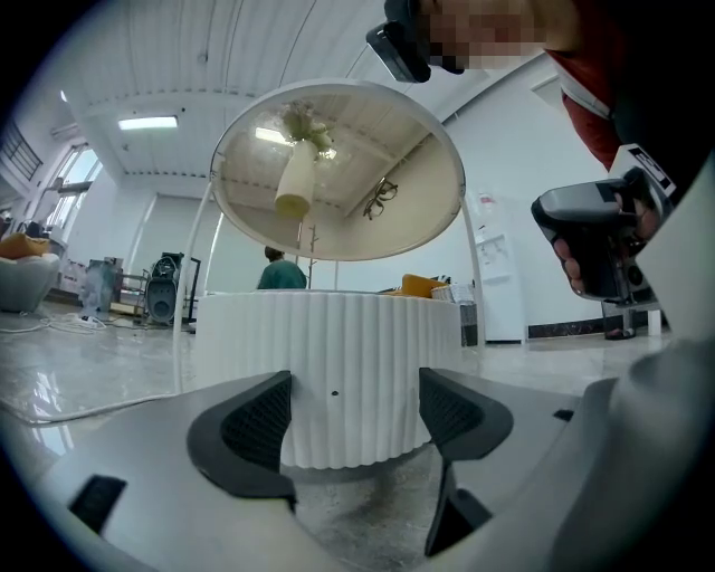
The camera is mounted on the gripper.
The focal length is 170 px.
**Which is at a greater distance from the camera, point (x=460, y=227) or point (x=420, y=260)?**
The more distant is point (x=420, y=260).

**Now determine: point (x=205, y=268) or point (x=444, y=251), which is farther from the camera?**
I think point (x=205, y=268).

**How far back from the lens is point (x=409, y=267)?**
I'd say 2.10 m.

